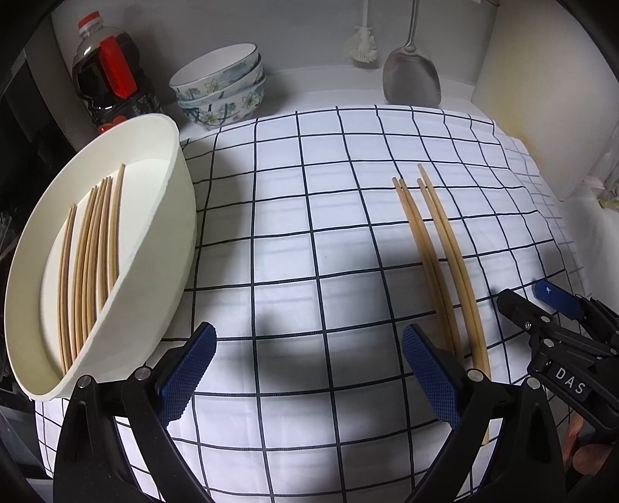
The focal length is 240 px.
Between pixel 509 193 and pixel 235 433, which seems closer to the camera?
pixel 235 433

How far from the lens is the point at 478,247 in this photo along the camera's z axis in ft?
0.574

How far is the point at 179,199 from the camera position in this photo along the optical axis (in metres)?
0.133

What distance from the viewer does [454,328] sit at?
0.144 m

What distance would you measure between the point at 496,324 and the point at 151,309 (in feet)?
0.815

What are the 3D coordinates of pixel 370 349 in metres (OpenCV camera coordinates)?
(0.040, 0.060, 0.146)

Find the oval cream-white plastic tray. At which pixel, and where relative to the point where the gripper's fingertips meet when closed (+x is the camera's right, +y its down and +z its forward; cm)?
(182, 217), offset (-8.4, -6.2, 1.0)

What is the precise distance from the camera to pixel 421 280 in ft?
0.540

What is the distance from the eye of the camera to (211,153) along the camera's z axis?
230mm

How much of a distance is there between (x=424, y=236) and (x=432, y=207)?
0.035m

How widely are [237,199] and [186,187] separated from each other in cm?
6.2

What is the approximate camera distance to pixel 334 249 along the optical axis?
0.592 ft

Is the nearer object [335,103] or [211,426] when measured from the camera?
[211,426]

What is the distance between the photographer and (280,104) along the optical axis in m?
0.298

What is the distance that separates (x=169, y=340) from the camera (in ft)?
0.492

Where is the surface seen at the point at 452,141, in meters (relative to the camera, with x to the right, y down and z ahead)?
(0.181, -0.149, 0.233)

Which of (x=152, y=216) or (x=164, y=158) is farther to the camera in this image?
(x=164, y=158)

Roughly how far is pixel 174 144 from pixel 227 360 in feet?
0.495
